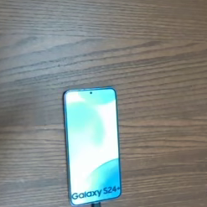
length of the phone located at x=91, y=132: 156 millimeters
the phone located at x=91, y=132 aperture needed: 74 millimeters
